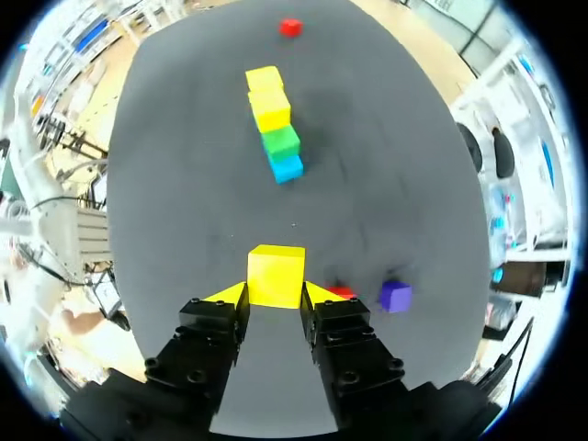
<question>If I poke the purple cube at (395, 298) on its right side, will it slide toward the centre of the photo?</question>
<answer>Yes.</answer>
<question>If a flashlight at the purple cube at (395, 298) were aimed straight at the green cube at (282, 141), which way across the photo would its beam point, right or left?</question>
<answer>Left.</answer>
